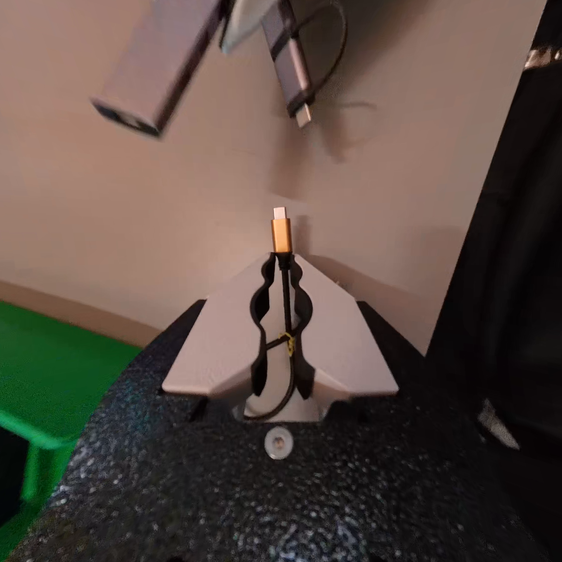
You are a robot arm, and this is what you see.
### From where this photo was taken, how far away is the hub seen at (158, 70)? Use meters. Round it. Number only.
0.08

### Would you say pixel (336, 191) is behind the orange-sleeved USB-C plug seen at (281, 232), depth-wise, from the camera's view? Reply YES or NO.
YES

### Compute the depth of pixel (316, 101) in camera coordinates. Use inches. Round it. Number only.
7

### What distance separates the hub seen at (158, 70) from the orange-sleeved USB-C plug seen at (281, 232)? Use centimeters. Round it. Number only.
9

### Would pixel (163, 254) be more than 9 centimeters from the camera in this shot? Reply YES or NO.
YES

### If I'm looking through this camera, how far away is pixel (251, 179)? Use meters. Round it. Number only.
0.18

